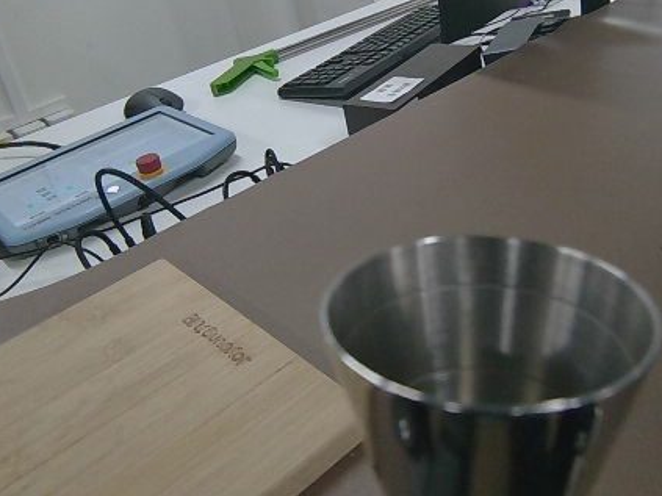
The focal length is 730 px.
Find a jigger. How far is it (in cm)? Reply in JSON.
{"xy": [493, 357], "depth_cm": 22.9}
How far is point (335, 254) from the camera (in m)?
0.542
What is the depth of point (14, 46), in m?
2.273
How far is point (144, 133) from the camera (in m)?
1.015
